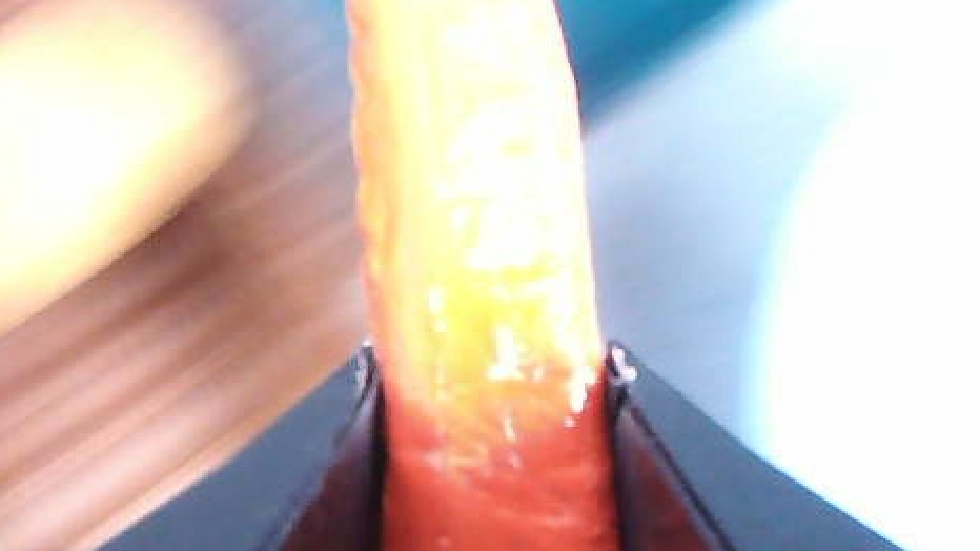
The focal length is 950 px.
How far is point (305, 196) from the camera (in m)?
0.307
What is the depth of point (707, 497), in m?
0.089
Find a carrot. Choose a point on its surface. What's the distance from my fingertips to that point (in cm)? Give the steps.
Where the fingertips would meet: at (494, 375), depth ≈ 13.3 cm
Carrot: at (470, 200), depth ≈ 11.0 cm
Forward = object depth − fingertip depth = 11.0 − 13.3 = -2.3 cm
Right of the fingertips ≈ -0.3 cm
Down from the fingertips ≈ -2.5 cm
Total distance = √(forward² + right² + down²) = √((-2.3)² + (-0.3)² + (-2.5)²) = 3.4 cm
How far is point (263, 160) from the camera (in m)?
0.307
